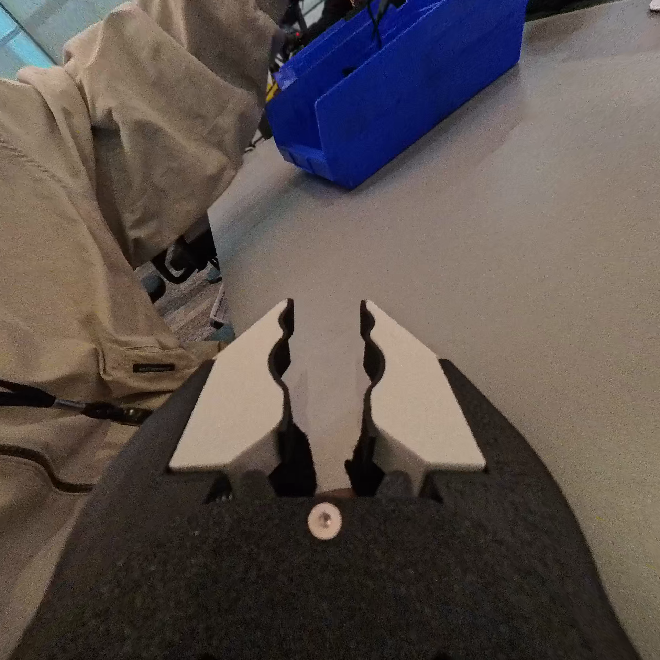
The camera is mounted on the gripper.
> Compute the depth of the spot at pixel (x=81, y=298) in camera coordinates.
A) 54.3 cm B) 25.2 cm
B)
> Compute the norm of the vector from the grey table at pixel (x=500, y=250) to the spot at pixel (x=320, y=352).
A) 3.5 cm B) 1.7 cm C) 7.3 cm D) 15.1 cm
D)
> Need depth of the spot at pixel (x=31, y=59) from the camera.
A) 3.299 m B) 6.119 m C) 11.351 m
A)
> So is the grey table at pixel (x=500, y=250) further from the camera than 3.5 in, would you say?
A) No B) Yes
B)
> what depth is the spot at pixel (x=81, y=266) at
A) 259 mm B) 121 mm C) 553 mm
A)
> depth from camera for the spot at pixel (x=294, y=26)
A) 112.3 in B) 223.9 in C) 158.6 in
A)
